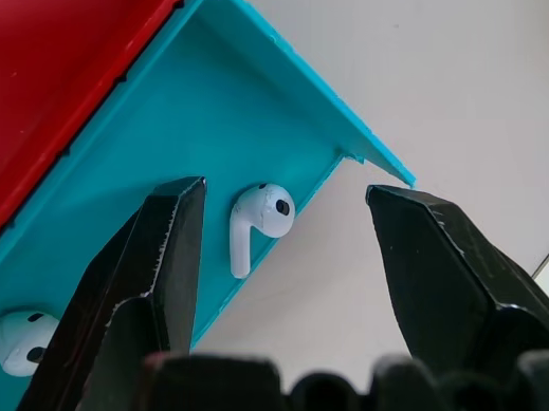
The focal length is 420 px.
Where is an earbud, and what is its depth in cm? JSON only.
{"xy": [258, 221], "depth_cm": 11.5}
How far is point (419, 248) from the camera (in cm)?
7.9
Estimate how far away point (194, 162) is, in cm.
10.9
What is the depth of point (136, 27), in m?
0.075
